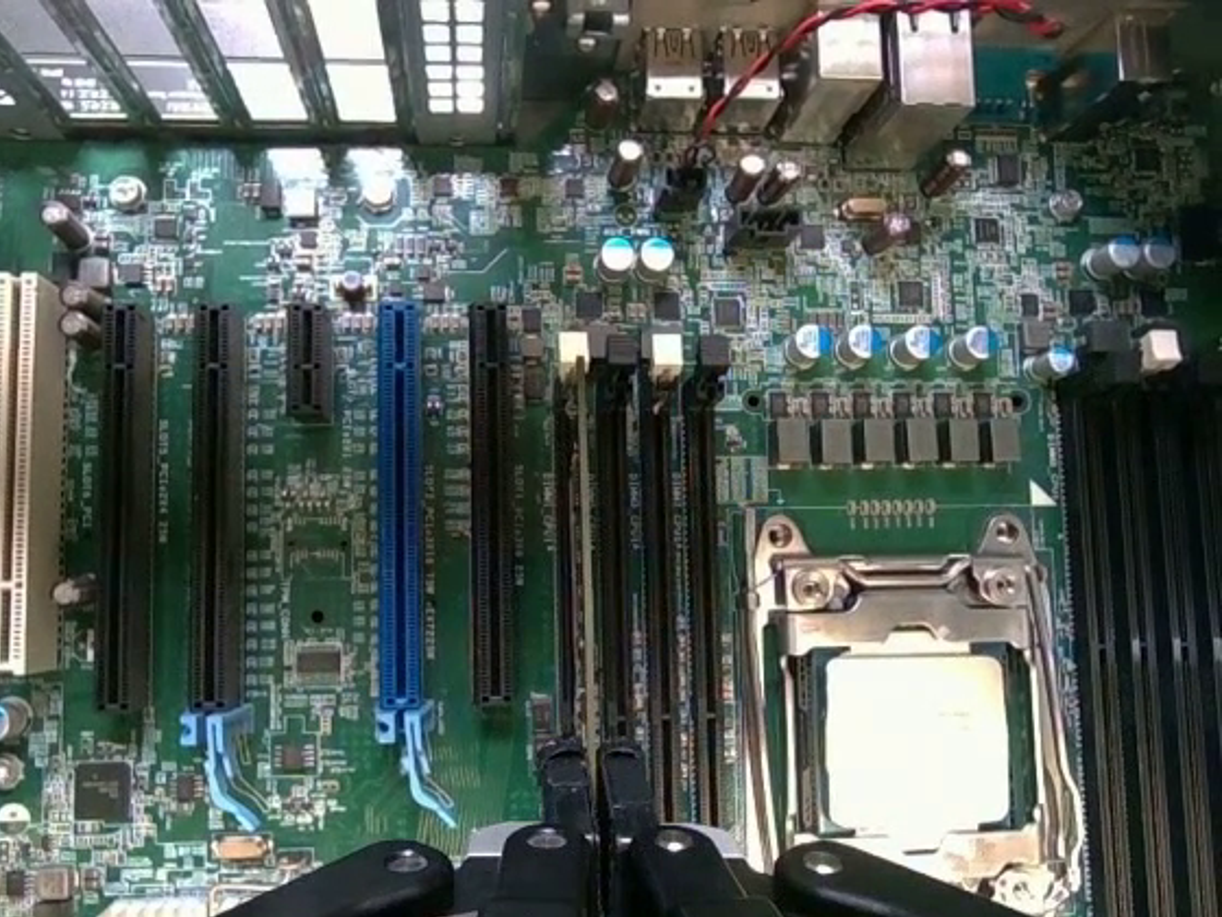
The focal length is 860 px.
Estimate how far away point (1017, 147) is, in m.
0.214
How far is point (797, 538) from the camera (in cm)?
20.2
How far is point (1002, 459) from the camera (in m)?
0.203
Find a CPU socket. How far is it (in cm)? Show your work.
Position in the image: (904, 725)
Edge pixels: (742, 713), (1063, 716)
Size in pixels = sqrt((1063 - 742)^2 + (716 - 713)^2) = 321 px
True size ≈ 7.6 cm
Depth = focal length * true size / size in pixels = 860 * 7.6 / 321 = 20.4 cm
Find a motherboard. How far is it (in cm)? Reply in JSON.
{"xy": [361, 474], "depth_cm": 19.9}
